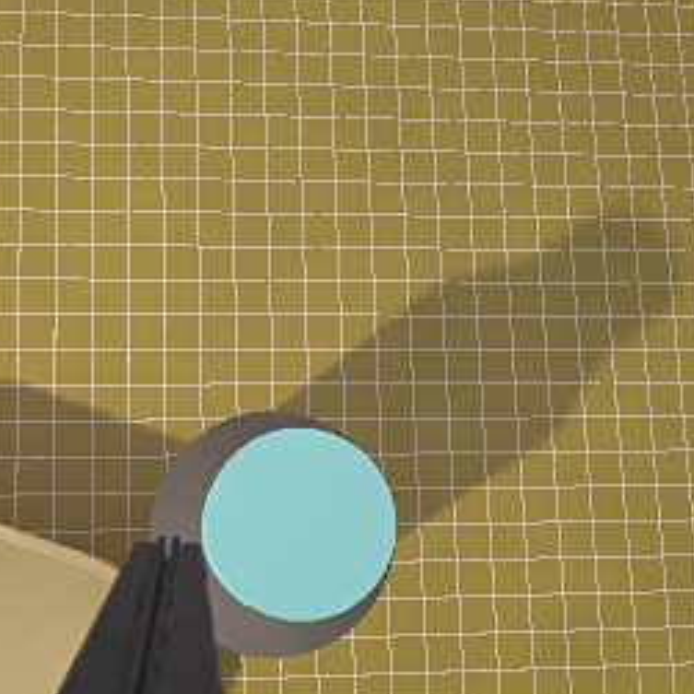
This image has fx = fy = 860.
Measured point to point, the bottle at (280,529) and the surface at (330,385) are 12.6 cm apart.
In terms of distance to the camera, between the surface at (156,56) and the bottle at (280,529) the larger belongs to the surface at (156,56).
A string stretched from the surface at (170,482) to the surface at (537,584) would measure 13.7 cm.
The surface at (109,410) is more remote from the camera than the surface at (170,482) by 8.1 cm.
Between the surface at (333,634) and the surface at (316,241), the object deeper in the scene is the surface at (316,241).
The surface at (333,634) and the surface at (109,410) sit about 11.1 cm from each other.
In the real scene, the surface at (316,241) and the surface at (156,56) are separated by 7.6 cm, point to point.
The picture puts the surface at (537,584) at a depth of 25.3 cm.
